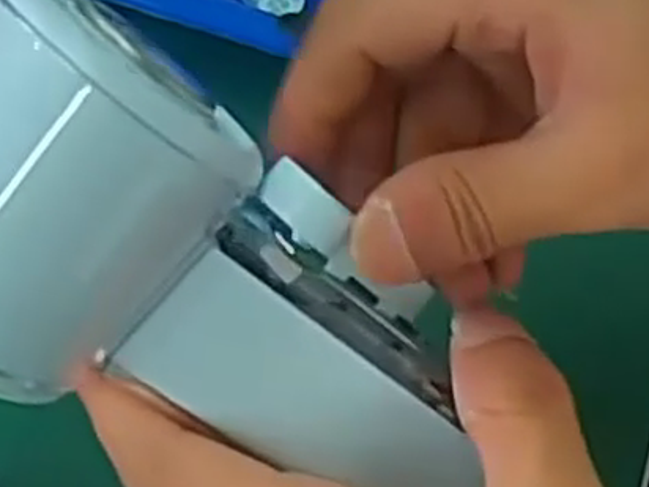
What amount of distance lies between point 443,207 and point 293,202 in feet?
0.091

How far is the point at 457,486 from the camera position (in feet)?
0.732

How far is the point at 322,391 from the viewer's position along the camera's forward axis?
0.705ft

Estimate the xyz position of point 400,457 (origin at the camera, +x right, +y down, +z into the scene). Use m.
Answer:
(0.015, 0.042, 0.221)

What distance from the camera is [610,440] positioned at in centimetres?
29.3

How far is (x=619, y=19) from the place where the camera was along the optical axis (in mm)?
191

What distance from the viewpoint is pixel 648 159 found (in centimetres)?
19.4

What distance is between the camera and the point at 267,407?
8.42 inches

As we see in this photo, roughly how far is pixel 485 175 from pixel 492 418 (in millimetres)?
45

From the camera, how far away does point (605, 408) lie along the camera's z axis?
0.970ft

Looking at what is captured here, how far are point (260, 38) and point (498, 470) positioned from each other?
0.159 meters

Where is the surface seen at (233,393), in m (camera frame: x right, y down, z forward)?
(-0.017, 0.028, 0.212)

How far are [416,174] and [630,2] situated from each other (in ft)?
0.160

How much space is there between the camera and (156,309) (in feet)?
0.669

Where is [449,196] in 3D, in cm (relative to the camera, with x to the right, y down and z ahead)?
(2.3, -0.9, 20.6)

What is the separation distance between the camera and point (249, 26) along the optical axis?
12.55 inches

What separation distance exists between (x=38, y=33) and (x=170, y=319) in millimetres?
57
